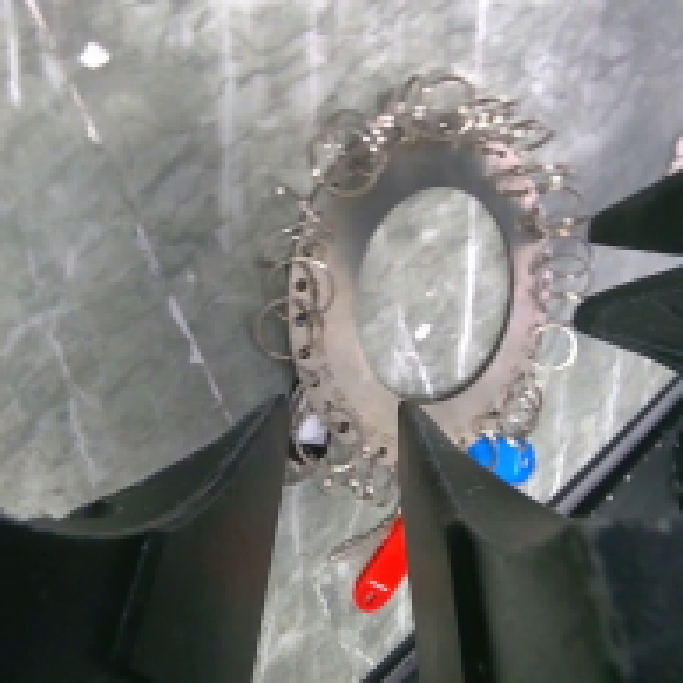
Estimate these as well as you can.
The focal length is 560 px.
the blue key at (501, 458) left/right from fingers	right 7.0 cm
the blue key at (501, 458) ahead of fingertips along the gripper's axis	4.5 cm
